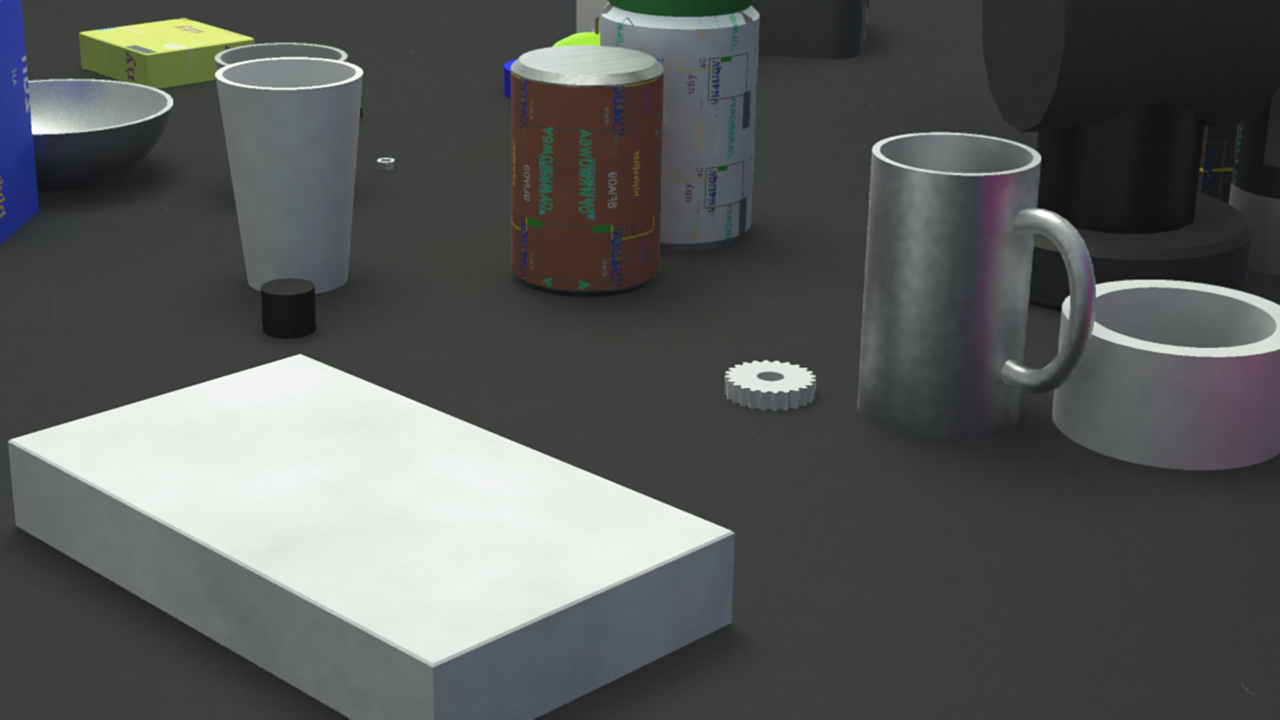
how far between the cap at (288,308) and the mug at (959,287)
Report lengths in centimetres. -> 31.0 cm
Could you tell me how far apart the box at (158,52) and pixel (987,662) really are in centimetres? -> 89.9 cm
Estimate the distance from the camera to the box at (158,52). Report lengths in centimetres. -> 140.5 cm
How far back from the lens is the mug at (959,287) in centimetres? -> 83.2 cm
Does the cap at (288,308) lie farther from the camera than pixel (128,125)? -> nope
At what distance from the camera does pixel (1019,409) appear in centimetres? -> 89.0 cm
